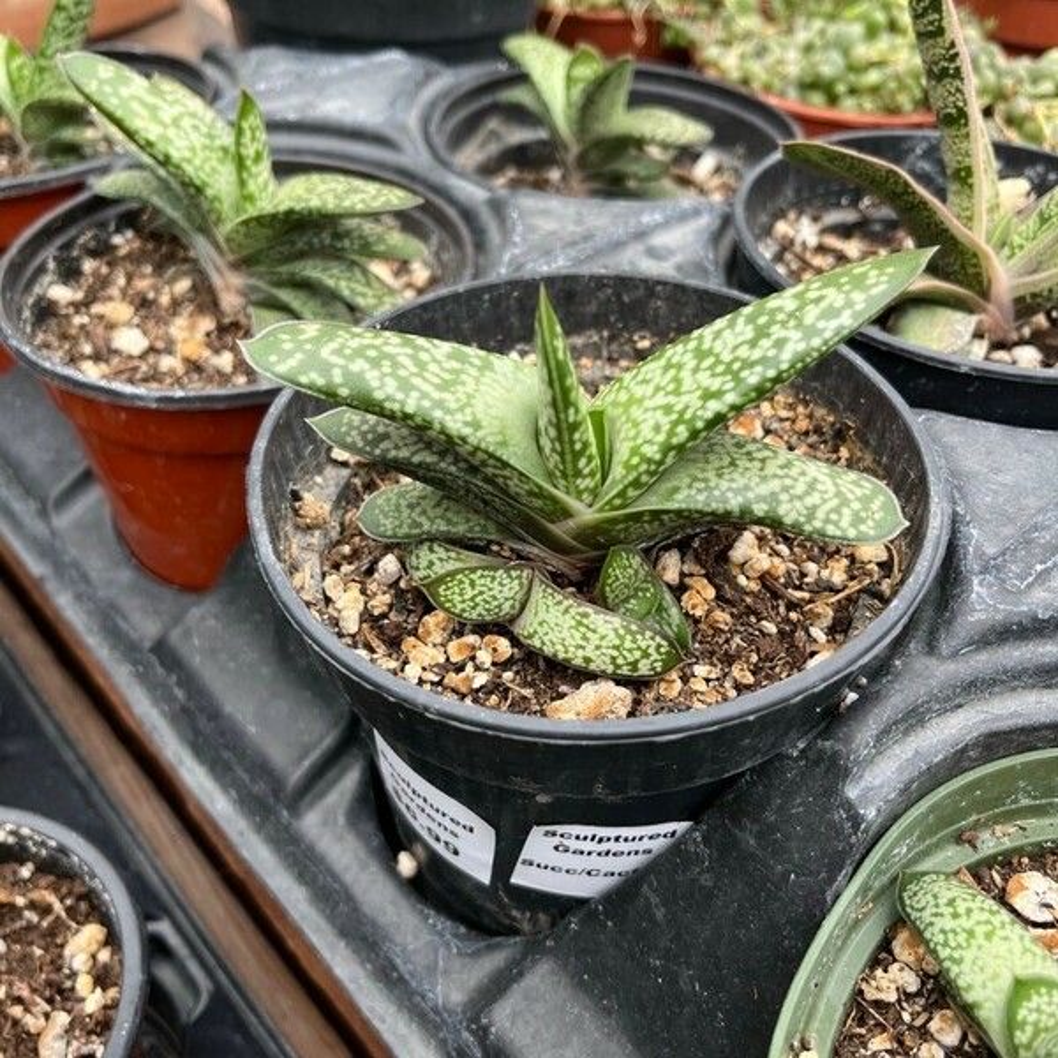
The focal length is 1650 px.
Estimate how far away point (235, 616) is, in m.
0.336
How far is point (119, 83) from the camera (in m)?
0.303
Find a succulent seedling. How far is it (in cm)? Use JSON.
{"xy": [588, 462], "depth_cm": 24.1}
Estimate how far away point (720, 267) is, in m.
0.361
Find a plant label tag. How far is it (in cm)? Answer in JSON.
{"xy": [588, 856], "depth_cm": 27.0}
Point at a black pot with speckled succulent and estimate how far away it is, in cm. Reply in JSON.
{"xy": [568, 554], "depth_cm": 26.2}
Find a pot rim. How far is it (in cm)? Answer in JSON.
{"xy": [607, 727], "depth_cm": 23.0}
